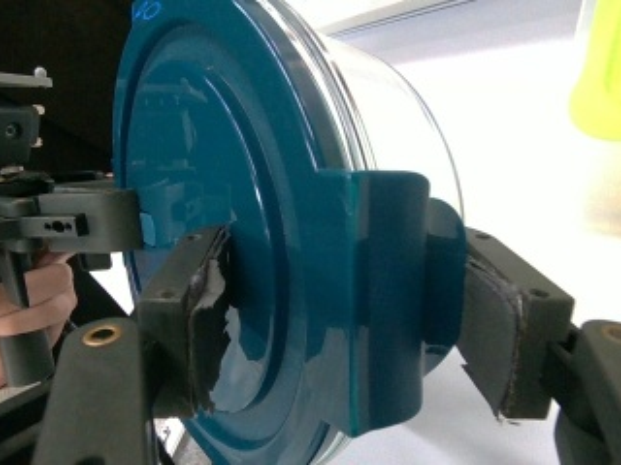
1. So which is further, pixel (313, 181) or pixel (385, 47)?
pixel (385, 47)
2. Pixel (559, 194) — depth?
17.6 cm
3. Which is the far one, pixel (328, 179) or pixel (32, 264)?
pixel (32, 264)
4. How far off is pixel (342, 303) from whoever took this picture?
6.9 cm
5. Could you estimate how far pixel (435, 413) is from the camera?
17.1 cm
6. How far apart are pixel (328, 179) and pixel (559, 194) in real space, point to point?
14.8 cm
